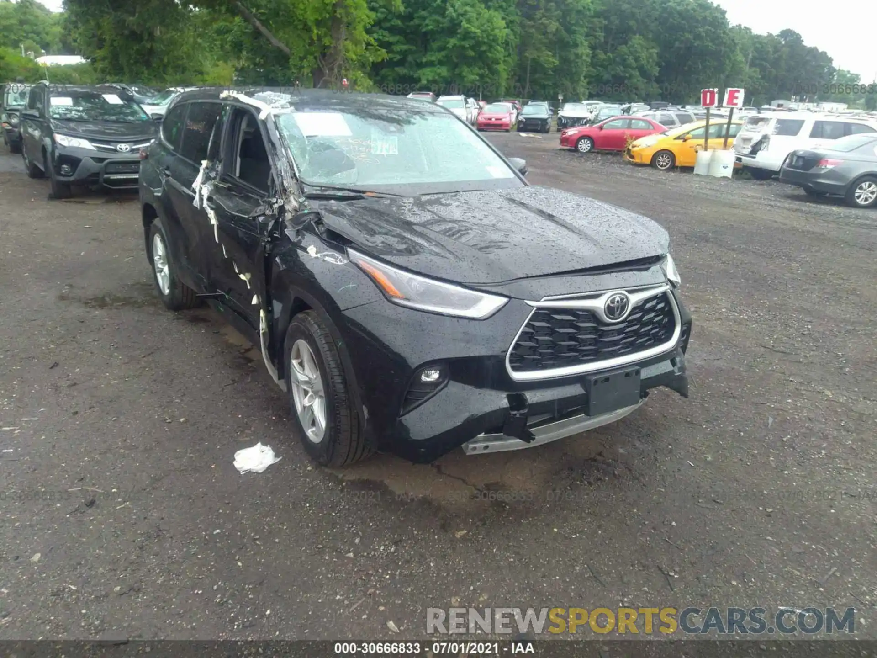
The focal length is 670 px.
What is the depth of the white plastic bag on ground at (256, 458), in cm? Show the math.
Endpoints: (235, 467), (274, 452)
Real span ≈ 23.2 cm
Span in the image = sqrt((274 - 235)^2 + (467 - 452)^2) = 42 px
Depth = focal length * real span / span in the image = 670 * 23.2 / 42 = 370.1 cm
